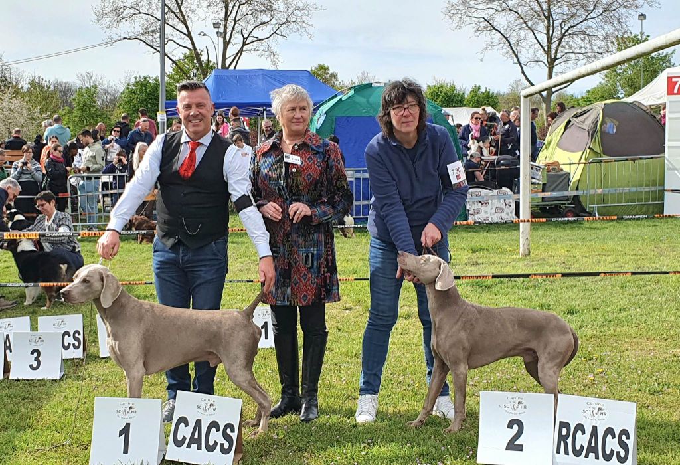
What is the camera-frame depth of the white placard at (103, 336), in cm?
502.0
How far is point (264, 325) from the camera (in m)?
5.020
